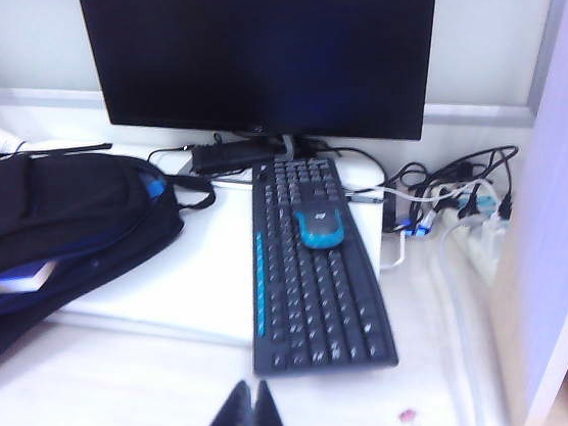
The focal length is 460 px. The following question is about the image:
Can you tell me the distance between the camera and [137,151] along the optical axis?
928 mm

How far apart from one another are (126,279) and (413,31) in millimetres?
505

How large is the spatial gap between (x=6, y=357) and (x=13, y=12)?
671mm

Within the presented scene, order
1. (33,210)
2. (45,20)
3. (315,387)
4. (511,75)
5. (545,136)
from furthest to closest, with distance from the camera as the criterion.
(45,20) → (511,75) → (33,210) → (315,387) → (545,136)

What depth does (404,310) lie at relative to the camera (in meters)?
0.613

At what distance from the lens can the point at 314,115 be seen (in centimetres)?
73.5

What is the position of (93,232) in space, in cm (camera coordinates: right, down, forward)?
(-22.3, 2.3, 55.5)

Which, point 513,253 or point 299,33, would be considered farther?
point 299,33

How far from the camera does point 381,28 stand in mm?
639

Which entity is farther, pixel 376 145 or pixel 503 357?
pixel 376 145

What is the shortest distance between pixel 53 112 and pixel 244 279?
2.058 ft

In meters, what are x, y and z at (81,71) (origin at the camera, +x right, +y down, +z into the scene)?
(-0.398, -0.279, 0.927)

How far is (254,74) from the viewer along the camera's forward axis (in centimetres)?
72.5

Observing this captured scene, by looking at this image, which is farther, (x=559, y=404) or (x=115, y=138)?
(x=115, y=138)

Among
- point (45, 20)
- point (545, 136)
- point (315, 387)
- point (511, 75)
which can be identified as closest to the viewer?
point (545, 136)

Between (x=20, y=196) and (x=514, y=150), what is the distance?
2.426ft

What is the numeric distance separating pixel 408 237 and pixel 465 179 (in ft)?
0.479

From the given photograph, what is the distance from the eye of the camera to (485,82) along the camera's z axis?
748 mm

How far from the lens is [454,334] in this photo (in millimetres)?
575

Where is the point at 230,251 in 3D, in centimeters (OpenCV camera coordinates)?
(-7.4, 5.4, 64.5)

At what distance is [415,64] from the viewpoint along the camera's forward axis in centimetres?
65.2

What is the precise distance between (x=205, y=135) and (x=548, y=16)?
1.965 ft

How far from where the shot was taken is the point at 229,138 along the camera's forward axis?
2.869 ft
